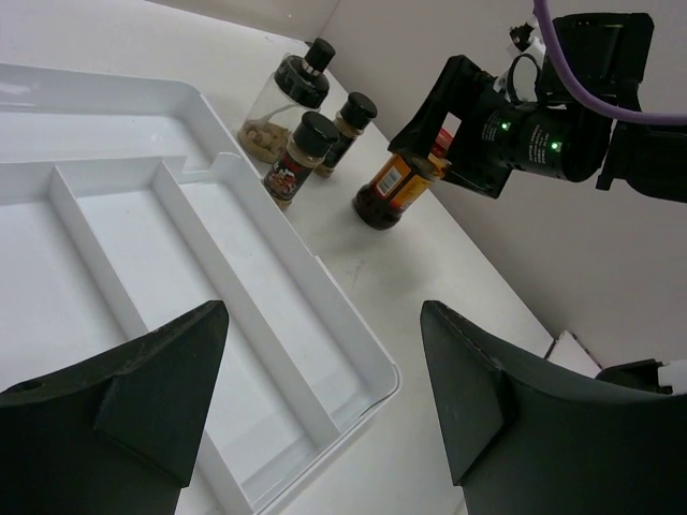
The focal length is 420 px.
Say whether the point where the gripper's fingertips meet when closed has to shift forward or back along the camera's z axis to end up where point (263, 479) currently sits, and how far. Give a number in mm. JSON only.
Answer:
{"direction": "forward", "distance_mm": 123}

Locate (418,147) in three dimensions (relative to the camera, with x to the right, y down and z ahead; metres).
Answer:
(0.080, -0.112, 0.404)

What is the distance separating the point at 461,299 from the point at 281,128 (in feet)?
1.046

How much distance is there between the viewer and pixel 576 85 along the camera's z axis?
279mm

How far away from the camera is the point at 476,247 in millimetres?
689

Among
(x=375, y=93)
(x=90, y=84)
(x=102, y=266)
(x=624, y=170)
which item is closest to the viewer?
(x=102, y=266)

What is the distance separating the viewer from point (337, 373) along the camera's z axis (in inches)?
14.24

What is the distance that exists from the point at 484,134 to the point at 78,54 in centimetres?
41.1

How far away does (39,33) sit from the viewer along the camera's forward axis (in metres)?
0.404

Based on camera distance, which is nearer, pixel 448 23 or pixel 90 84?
pixel 90 84

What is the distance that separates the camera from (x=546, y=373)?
0.080 meters

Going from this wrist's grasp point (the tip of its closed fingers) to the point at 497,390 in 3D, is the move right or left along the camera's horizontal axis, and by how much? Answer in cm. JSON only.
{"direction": "right", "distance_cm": 3.6}

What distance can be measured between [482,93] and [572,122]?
0.300 feet

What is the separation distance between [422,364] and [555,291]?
366 millimetres

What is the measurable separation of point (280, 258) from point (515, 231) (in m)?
0.467

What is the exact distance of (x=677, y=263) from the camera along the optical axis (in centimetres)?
57.4

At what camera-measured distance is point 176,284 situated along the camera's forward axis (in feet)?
1.057

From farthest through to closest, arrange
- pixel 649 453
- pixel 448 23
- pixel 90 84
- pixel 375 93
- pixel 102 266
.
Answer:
1. pixel 375 93
2. pixel 448 23
3. pixel 90 84
4. pixel 102 266
5. pixel 649 453

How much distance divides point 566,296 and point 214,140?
1.915ft

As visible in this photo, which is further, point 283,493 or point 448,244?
point 448,244

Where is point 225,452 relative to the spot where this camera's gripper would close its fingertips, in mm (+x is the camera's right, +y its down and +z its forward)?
(-66, 106, 120)

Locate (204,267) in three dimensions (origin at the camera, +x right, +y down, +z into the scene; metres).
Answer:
(-0.108, 0.003, 0.343)

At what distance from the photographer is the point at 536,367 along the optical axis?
3.33 inches

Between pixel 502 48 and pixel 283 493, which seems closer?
pixel 283 493

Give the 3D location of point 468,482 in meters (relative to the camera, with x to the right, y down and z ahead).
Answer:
(0.032, 0.052, 0.099)

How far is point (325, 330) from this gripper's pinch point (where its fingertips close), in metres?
0.237

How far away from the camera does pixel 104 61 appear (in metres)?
0.435
